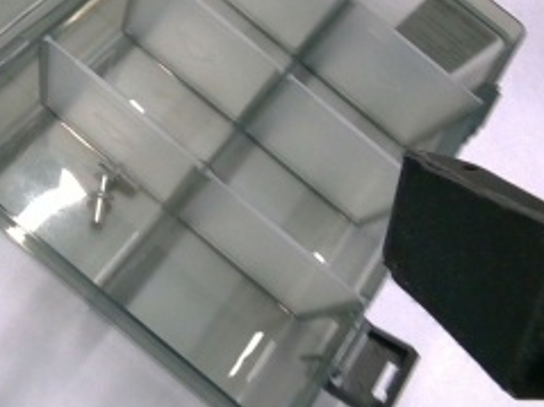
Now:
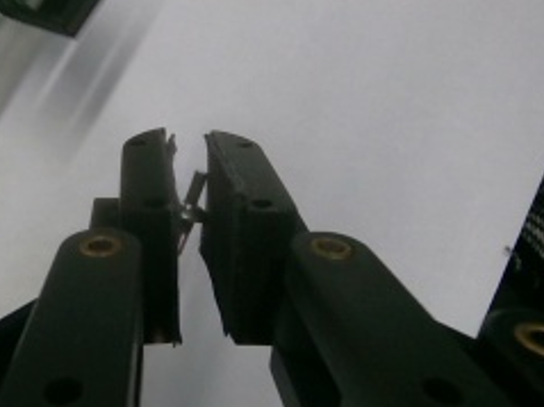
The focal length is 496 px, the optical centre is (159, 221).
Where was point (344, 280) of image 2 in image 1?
on the gripper
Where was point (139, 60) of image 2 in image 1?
hidden
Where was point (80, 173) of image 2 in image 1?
out of view
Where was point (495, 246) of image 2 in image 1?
out of view
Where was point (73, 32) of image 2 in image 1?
out of view
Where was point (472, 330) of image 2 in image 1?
out of view
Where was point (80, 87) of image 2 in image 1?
out of view
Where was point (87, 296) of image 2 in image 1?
on the gripper
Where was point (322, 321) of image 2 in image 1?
on the gripper
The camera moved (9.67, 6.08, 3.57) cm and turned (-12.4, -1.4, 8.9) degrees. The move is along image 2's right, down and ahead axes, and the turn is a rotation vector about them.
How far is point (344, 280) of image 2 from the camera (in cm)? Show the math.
Match in image 1: it moves with the camera, so can't triangulate
Estimated depth ≈ 7.3 cm
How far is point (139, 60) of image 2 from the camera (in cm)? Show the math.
Match in image 1: hidden, so can't triangulate
Estimated depth ≈ 15.6 cm
